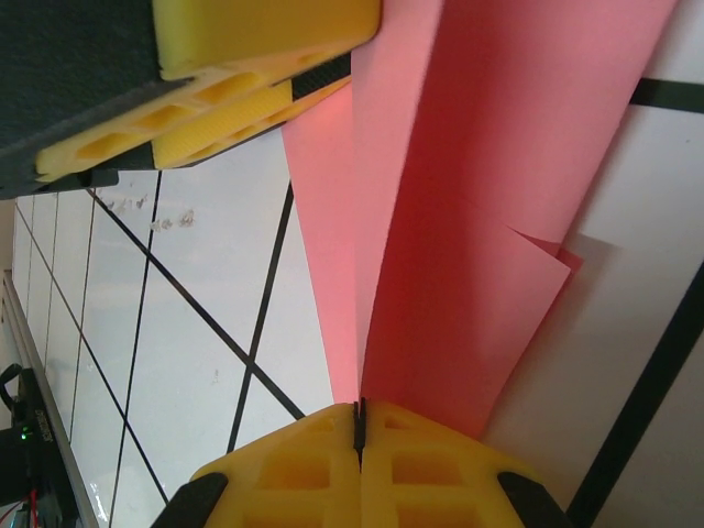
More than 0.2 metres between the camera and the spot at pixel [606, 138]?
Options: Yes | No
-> No
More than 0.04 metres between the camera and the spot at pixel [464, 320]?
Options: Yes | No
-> Yes
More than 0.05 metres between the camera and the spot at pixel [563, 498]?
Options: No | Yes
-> Yes
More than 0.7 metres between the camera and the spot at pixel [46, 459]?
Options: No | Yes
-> No
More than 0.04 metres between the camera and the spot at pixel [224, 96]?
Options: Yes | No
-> Yes
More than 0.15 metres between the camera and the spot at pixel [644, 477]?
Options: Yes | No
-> No
